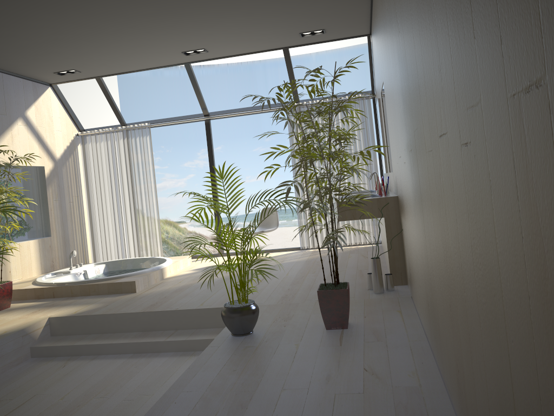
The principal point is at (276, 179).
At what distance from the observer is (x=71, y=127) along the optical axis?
7.29 m

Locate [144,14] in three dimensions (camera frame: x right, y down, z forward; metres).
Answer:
(-1.29, -1.60, 4.66)

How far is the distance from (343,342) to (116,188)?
5345 millimetres

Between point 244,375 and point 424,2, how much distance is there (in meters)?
1.98

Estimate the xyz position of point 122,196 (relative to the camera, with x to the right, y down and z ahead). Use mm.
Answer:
(-2361, 270, 7319)

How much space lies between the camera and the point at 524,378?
3.01ft

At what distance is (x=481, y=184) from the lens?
1098 millimetres

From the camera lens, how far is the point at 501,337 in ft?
3.49

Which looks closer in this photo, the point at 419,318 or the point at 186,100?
the point at 419,318

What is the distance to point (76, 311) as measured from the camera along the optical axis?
4.45 meters

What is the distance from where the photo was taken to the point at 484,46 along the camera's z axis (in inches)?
37.4

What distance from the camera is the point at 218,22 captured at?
509 centimetres

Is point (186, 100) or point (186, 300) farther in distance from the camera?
point (186, 100)

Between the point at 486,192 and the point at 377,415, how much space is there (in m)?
1.30

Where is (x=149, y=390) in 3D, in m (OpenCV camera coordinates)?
(-0.83, 1.37, 3.11)

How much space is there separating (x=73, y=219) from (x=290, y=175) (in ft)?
35.5

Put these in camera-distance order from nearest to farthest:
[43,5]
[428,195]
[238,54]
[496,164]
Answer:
[496,164]
[428,195]
[43,5]
[238,54]

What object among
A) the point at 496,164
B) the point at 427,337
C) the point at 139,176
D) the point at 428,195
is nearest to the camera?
the point at 496,164

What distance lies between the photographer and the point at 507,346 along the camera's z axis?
1020 millimetres

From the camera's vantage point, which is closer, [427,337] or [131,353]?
[427,337]

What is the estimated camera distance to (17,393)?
10.8 ft

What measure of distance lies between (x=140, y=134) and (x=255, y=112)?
5.92 ft

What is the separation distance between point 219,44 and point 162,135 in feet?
37.4
